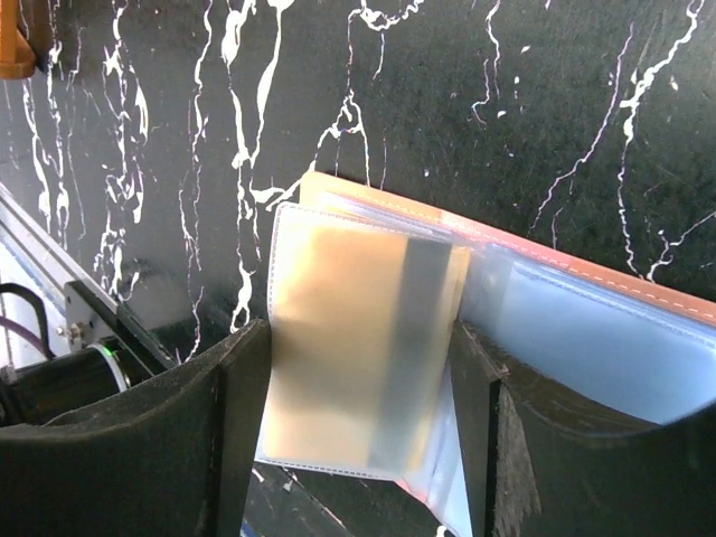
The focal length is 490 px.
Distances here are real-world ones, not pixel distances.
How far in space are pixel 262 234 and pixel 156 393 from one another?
130 mm

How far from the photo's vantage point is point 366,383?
0.485 feet

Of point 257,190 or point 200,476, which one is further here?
point 257,190

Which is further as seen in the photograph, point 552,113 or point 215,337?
point 215,337

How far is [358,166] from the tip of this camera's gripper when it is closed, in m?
0.058

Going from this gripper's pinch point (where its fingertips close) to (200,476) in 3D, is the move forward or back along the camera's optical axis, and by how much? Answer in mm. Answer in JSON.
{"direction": "back", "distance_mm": 61}

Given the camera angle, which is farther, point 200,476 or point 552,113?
point 552,113

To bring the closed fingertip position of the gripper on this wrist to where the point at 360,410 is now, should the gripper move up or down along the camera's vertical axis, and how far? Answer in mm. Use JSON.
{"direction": "down", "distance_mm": 25}

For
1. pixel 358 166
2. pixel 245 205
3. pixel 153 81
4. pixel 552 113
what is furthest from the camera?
pixel 153 81

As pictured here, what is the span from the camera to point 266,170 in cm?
20.2

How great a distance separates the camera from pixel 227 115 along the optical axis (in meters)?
0.212

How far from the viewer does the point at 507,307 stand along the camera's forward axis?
131 mm

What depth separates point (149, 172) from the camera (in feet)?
0.890

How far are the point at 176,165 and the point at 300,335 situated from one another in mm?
148

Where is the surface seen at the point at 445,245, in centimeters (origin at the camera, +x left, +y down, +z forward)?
(-2.5, -0.6, 13.7)

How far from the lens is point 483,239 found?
13.8cm

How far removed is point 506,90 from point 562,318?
6.2cm

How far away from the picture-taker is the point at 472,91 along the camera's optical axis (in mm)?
135

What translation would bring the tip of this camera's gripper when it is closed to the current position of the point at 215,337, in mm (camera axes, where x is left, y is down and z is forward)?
(75, 17, 110)

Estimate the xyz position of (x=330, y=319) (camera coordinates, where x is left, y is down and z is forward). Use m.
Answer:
(0.008, 0.015, 0.143)

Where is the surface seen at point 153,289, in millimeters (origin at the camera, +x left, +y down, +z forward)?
(122, 12, 297)

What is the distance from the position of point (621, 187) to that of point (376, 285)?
68mm

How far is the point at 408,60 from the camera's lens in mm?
147

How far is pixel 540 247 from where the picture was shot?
12.9 cm

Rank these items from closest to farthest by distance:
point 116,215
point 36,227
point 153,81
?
1. point 153,81
2. point 116,215
3. point 36,227

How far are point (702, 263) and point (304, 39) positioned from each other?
143 millimetres

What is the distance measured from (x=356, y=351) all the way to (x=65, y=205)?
12.60 inches
